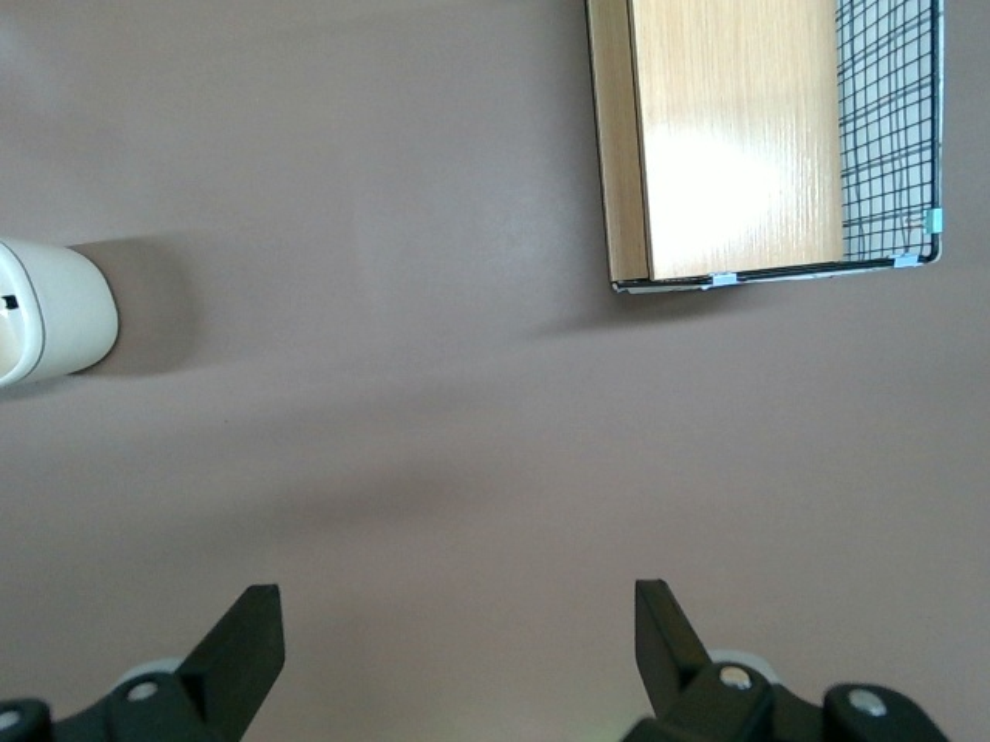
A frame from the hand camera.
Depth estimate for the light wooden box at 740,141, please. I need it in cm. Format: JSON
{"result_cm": 46.1}
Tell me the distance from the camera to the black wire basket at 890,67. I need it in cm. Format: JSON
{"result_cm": 41.2}
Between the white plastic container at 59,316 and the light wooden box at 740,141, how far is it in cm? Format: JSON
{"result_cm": 58.4}
